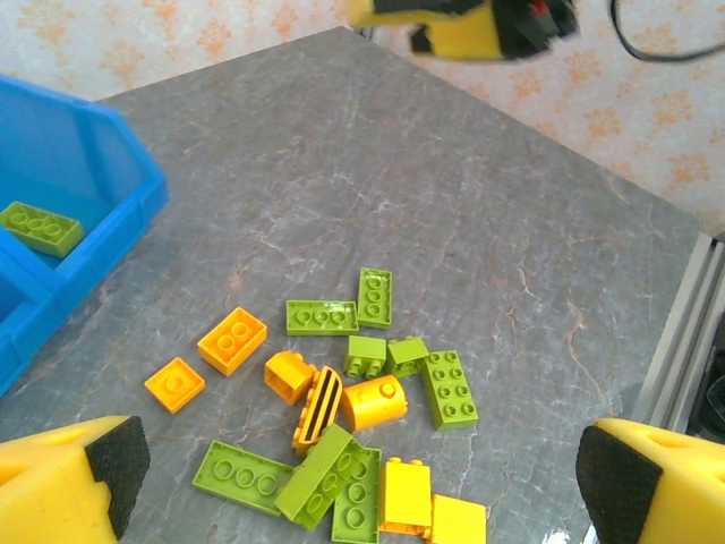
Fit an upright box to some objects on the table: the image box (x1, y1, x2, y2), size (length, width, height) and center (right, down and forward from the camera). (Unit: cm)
yellow toy brick: [379, 458, 432, 535], [4.4, 3.4, 3.2], [2.6, 16.1, 31.3] cm
yellow toy brick: [292, 366, 343, 457], [7.0, 2.4, 3.3], [-3.4, 11.0, 34.0] cm
yellow toy brick: [264, 351, 316, 405], [3.4, 3.0, 3.2], [-5.7, 8.3, 35.8] cm
yellow toy brick: [197, 307, 267, 377], [5.3, 3.9, 2.3], [-10.7, 6.1, 37.0] cm

